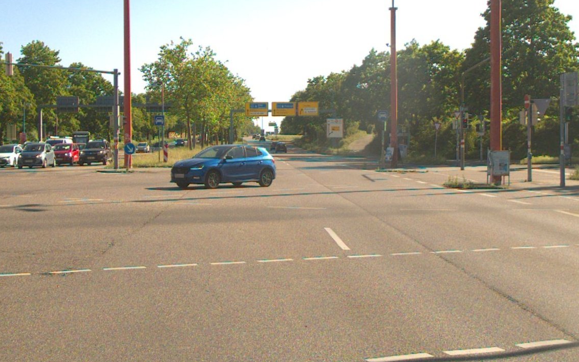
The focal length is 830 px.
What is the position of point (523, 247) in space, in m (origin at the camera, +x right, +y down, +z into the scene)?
(3.60, 0.97, 12.96)

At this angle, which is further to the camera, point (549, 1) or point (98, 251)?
point (549, 1)

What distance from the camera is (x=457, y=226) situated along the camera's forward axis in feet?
52.6

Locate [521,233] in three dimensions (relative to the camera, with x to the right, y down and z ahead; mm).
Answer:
(4126, 887, 14981)

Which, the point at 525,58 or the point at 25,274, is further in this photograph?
the point at 525,58

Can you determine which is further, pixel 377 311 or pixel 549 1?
pixel 549 1

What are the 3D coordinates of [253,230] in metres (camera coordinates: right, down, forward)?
(-0.64, 0.84, 14.79)

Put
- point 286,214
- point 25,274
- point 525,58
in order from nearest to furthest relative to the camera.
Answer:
point 25,274, point 286,214, point 525,58

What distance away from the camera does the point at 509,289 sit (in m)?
9.19

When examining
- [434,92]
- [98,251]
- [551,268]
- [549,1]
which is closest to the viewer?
[551,268]

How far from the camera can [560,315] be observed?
787cm

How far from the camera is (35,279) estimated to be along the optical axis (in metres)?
9.55

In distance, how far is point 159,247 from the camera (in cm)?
1240

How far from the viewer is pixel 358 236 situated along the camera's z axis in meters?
14.1

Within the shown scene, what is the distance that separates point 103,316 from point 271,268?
3419 mm

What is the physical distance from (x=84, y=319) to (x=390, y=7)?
4972 cm

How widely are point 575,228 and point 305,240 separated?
5.63 meters

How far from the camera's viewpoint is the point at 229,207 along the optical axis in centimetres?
1974

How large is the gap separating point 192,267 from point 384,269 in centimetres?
243

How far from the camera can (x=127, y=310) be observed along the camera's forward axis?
25.5 ft

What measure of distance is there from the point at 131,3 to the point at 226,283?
132 ft

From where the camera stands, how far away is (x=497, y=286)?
9.41 metres

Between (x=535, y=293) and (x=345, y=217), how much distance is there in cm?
853
